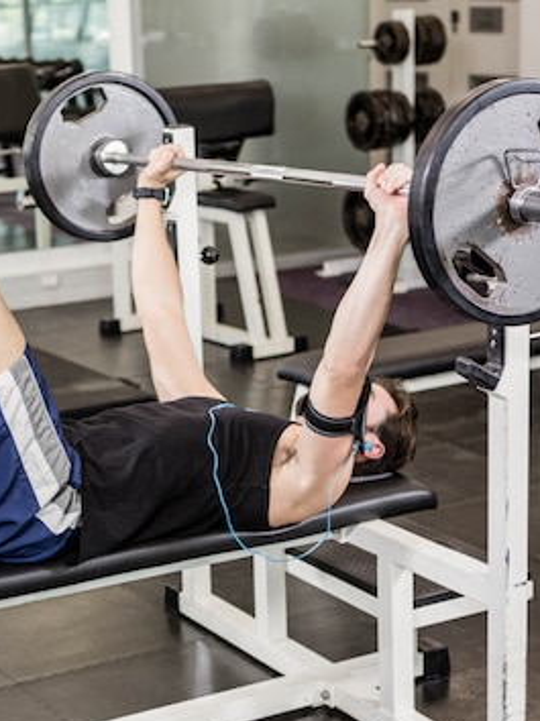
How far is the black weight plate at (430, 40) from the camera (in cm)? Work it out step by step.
Edge pixels: (430, 14), (430, 65)
Actual span ≈ 18.8 cm
Span in pixels = 65 − 14 = 51 px
Focal length ≈ 1690 px
Depth = focal length × actual span ÷ span in pixels = 1690 × 18.8 ÷ 51 = 623.0 cm
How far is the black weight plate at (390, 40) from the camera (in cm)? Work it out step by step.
Edge pixels: (390, 20), (390, 65)
Actual span ≈ 16.6 cm
Span in pixels = 65 − 20 = 45 px
Depth = focal length × actual span ÷ span in pixels = 1690 × 16.6 ÷ 45 = 623.4 cm
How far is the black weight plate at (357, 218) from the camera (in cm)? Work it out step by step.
Edge pixels: (360, 191), (360, 252)
Actual span ≈ 23.3 cm
Span in pixels = 252 − 191 = 61 px
Depth = focal length × actual span ÷ span in pixels = 1690 × 23.3 ÷ 61 = 645.5 cm
